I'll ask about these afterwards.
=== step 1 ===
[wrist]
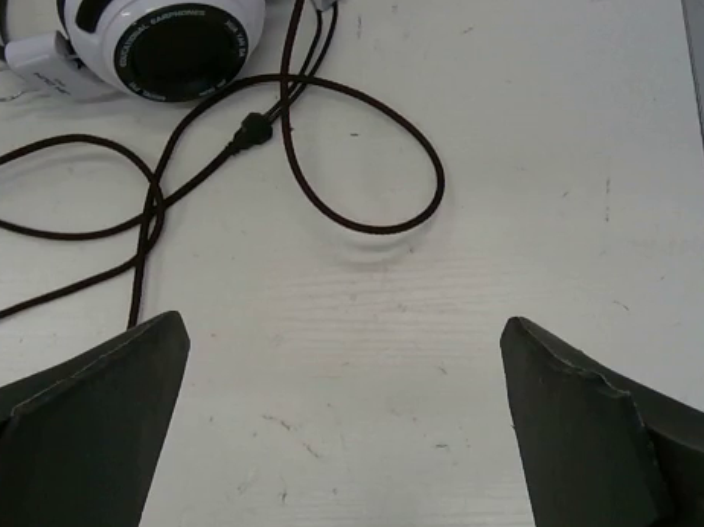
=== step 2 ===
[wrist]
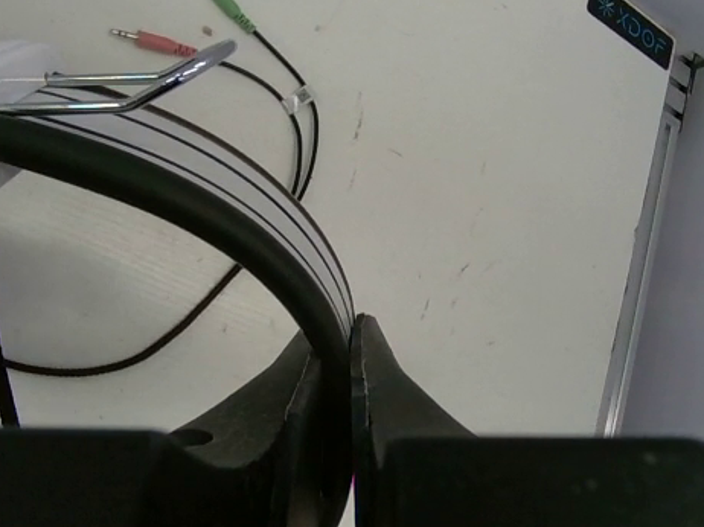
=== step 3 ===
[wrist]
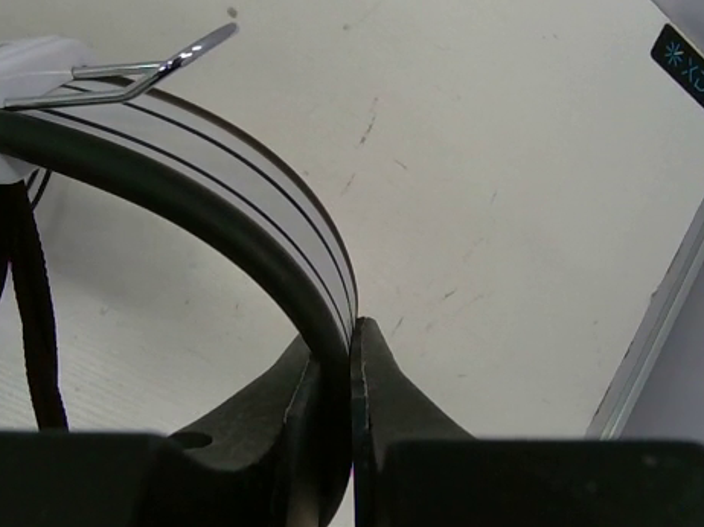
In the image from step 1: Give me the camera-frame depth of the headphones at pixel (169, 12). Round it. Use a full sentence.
Seen from the camera, the headphones at pixel (169, 12) lie at a depth of 27 cm.

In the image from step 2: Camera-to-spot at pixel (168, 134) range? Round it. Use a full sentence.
The spot at pixel (168, 134) appears at a camera distance of 10 cm.

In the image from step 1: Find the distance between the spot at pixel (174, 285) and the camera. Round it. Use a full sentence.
Looking through the camera, the spot at pixel (174, 285) is about 33 cm away.

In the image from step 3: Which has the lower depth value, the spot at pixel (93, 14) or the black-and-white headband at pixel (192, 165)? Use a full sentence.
Of the spot at pixel (93, 14) and the black-and-white headband at pixel (192, 165), the one in front from the camera's view is the black-and-white headband at pixel (192, 165).

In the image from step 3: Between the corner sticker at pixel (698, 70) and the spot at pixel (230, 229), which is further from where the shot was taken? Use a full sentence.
Comparing the corner sticker at pixel (698, 70) and the spot at pixel (230, 229), the more distant object is the corner sticker at pixel (698, 70).

